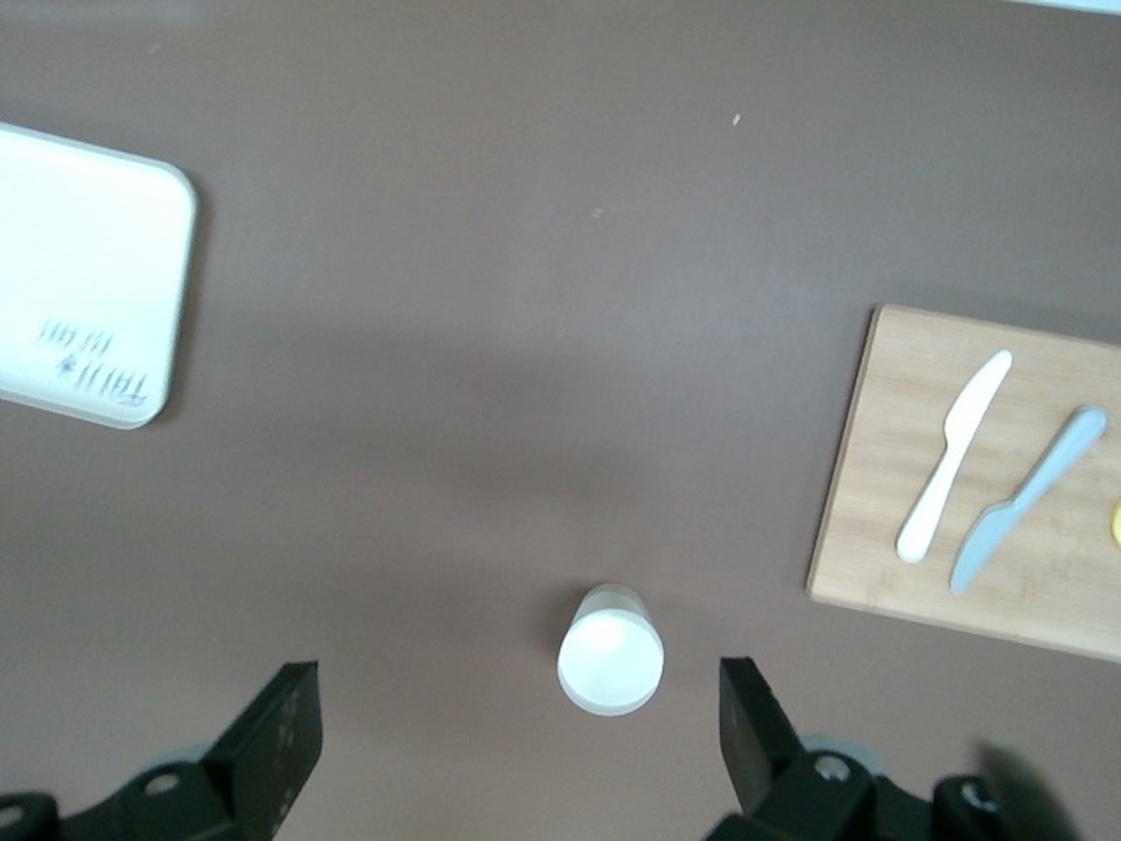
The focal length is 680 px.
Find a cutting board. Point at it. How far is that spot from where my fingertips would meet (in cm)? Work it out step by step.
Where the fingertips would meet: at (520, 670), depth ≈ 16.4 cm
Cutting board: at (1048, 586), depth ≈ 53.8 cm
Forward = object depth - fingertip depth = 53.8 - 16.4 = 37.4 cm
Right of the fingertips ≈ 39.9 cm
Down from the fingertips ≈ 7.1 cm
Straight-line distance = √(forward² + right² + down²) = √(37.4² + 39.9² + 7.1²) = 55.1 cm
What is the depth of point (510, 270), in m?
0.55
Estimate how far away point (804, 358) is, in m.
0.54
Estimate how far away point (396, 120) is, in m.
0.54
